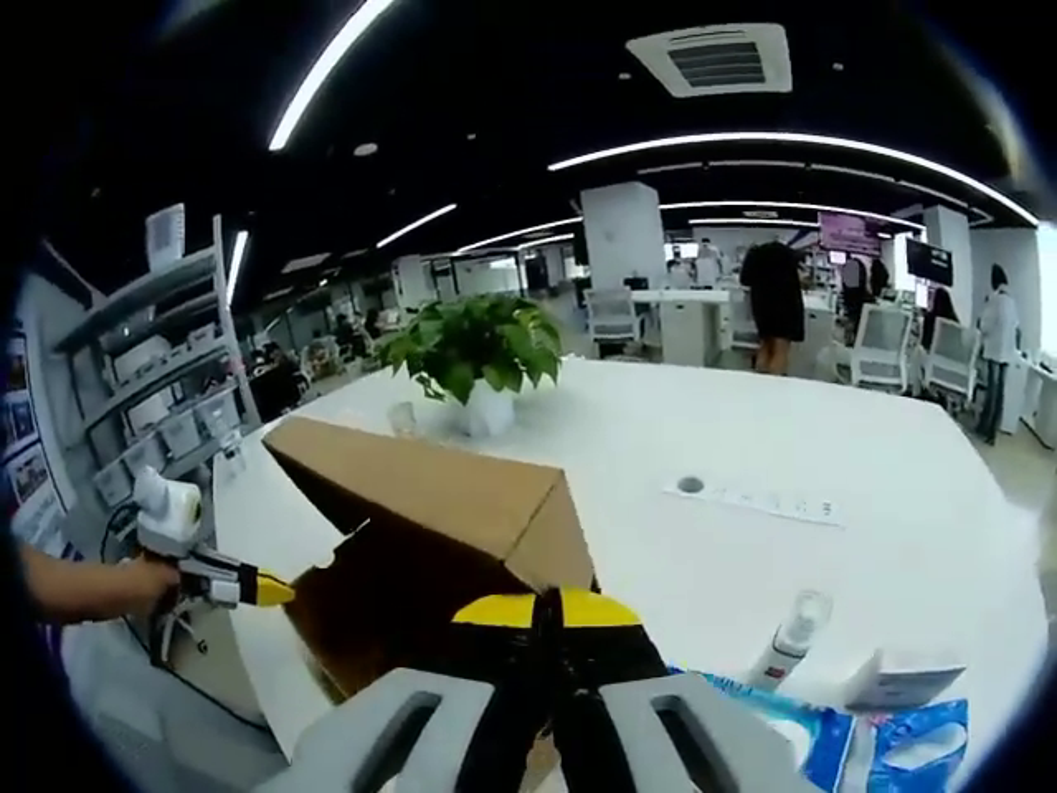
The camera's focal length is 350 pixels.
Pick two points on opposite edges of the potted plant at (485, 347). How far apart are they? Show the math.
Actual span ≈ 28.9 cm
Opposite edges: (433, 397), (534, 302)
Span in pixels = √((534 − 433)² + (397 − 302)²) = 139 px
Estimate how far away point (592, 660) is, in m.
0.066
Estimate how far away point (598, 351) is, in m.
3.552
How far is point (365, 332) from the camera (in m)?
5.648
